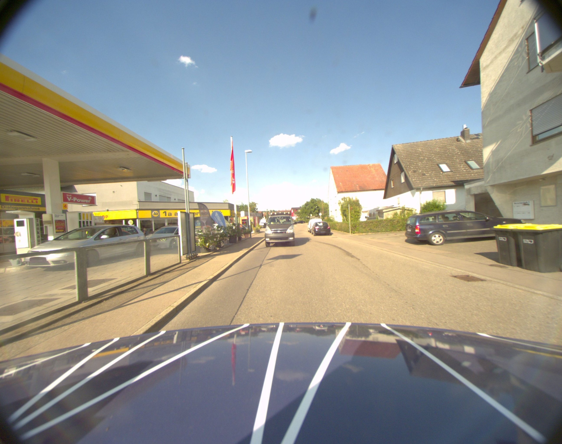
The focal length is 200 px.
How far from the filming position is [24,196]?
1713 cm

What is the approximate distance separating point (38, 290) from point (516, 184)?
17.7 metres

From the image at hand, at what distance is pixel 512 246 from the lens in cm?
500

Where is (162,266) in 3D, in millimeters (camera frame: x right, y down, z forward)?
(-4534, 1617, 7504)

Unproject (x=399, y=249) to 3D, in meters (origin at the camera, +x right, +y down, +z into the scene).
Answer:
(5.55, 1.21, 9.33)

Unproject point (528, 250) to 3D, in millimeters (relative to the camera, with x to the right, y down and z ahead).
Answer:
(5861, 621, 4703)

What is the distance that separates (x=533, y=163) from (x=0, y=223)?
3928 cm

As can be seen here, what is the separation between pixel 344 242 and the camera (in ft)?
46.5

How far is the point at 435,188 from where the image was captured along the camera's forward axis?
1911cm

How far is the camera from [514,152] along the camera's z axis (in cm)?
830

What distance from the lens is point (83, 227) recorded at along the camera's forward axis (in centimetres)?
952

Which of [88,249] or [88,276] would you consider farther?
[88,249]

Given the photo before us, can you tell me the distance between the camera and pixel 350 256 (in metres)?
8.67

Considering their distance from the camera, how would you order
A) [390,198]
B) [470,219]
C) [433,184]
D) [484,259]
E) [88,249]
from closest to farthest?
[484,259]
[88,249]
[470,219]
[433,184]
[390,198]

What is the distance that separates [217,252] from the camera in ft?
33.3

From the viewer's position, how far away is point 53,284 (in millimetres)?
5860

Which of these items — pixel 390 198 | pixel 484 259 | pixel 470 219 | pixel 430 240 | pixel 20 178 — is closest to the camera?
pixel 484 259

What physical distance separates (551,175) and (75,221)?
1941cm

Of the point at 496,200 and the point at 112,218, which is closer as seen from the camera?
the point at 496,200

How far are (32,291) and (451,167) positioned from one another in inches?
1134

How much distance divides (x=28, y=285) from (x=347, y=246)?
12.9 meters

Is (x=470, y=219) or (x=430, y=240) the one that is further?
(x=470, y=219)

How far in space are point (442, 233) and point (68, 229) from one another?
17.1m
